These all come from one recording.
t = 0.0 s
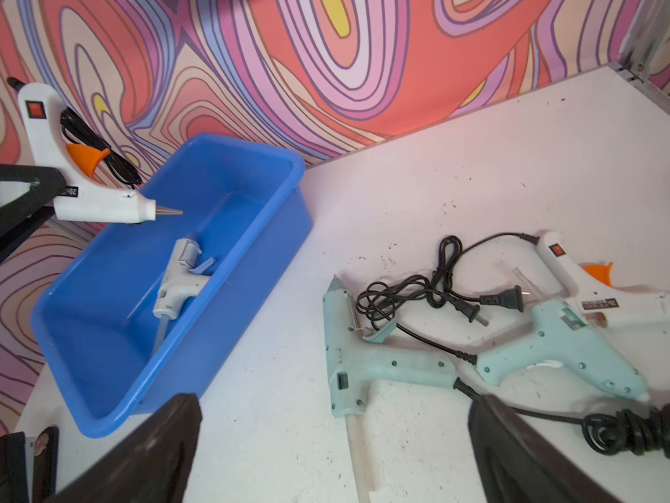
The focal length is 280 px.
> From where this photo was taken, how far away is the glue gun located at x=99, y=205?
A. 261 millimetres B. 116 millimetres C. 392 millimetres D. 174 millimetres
A
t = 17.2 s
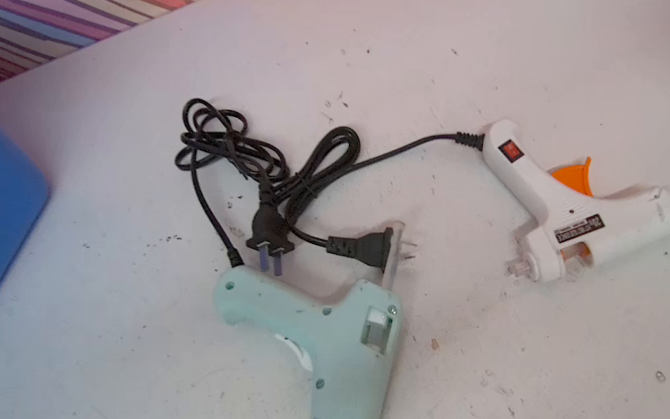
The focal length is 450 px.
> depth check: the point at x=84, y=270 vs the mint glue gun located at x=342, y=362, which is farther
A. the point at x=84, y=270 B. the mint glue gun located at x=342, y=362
A
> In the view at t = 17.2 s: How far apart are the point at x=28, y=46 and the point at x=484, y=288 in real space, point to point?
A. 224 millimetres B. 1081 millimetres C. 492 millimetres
C
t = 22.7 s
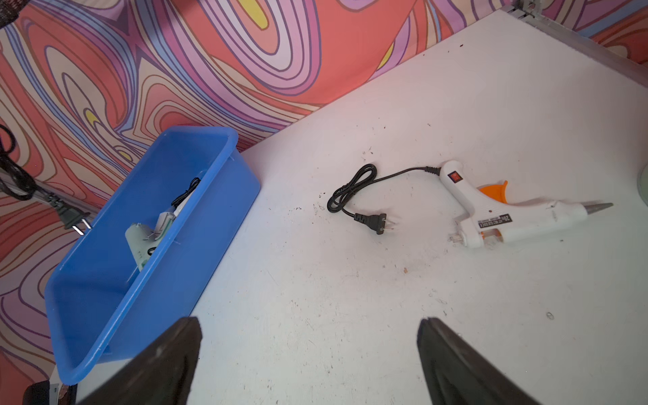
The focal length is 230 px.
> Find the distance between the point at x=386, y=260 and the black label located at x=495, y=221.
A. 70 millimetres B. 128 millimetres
B
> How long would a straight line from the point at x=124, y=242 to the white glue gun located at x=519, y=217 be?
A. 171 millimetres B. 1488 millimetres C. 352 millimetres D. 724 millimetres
D
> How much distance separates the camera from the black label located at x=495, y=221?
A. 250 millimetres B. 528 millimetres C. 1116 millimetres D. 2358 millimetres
A
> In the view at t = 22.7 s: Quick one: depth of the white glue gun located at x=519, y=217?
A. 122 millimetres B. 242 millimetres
B
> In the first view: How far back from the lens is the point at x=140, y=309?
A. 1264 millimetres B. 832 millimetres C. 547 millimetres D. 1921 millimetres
C
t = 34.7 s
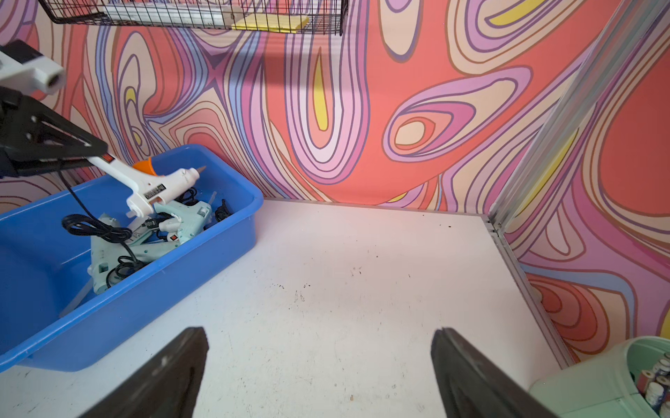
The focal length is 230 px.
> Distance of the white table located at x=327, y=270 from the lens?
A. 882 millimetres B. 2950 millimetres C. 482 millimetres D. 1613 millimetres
C
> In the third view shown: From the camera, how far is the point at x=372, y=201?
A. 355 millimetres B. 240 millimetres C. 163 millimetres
A
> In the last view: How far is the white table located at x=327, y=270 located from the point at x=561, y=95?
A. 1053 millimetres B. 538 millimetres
B
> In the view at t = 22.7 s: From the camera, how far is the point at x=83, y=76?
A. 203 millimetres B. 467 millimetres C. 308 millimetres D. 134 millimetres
B
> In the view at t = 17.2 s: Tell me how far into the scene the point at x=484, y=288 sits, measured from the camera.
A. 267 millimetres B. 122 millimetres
A
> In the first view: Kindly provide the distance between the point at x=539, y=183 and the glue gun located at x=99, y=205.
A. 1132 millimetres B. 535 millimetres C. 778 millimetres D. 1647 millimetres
B
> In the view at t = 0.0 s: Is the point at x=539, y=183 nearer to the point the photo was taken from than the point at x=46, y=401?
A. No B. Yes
B
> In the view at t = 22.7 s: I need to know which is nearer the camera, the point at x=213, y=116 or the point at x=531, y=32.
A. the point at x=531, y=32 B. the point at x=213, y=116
A
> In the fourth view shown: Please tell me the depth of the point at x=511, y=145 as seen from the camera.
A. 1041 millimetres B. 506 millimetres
B
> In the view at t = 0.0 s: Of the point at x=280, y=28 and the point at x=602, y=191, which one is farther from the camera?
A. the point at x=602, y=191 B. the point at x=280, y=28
B
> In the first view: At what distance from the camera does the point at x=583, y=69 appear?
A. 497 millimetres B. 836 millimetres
A
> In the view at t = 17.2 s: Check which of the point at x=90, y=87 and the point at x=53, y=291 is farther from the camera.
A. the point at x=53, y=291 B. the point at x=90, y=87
B
